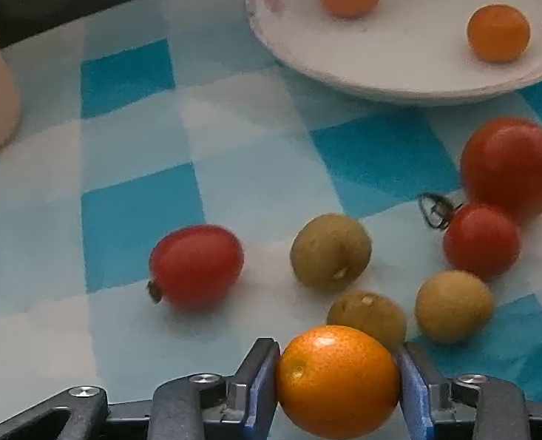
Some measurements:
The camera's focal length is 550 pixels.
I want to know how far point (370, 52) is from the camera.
27.7 centimetres.

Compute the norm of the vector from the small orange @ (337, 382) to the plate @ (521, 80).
15.9 centimetres.

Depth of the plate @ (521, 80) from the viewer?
21.3 centimetres.

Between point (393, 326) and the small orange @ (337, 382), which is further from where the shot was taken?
Point (393, 326).

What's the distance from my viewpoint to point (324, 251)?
18.9 centimetres.

